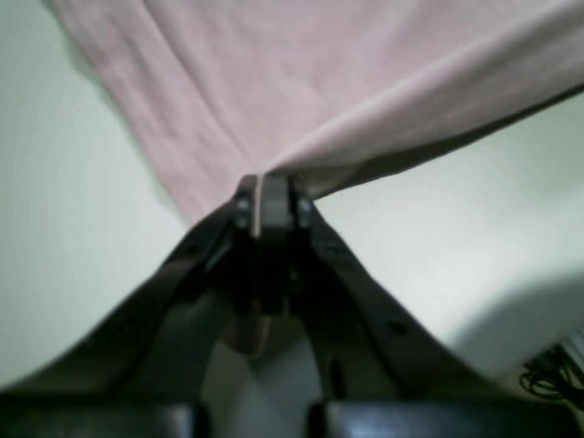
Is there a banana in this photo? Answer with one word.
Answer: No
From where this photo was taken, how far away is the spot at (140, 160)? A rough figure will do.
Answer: 21 cm.
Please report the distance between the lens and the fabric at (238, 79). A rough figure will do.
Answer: 20 cm.
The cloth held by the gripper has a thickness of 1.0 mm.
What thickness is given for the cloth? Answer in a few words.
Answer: 1.0 mm
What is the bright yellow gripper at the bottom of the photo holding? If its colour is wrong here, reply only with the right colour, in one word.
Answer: Black
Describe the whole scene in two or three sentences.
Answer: A black gripper reaches in from the bottom of the view and holds a piece of pale pinkish cloth. The cloth is spread and folded over a smooth, pale surface. Some dark, tangled-looking material shows in the bottom right corner.
